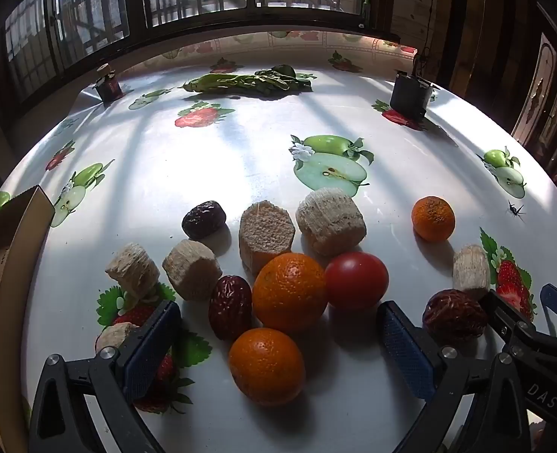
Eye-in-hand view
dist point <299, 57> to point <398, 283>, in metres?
I get 0.509 metres.
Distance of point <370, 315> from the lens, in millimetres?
It's about 108 millimetres away.
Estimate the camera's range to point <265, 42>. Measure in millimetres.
About 401 millimetres.
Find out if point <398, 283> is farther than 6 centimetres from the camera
Yes.
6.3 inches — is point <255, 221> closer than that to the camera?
Yes.
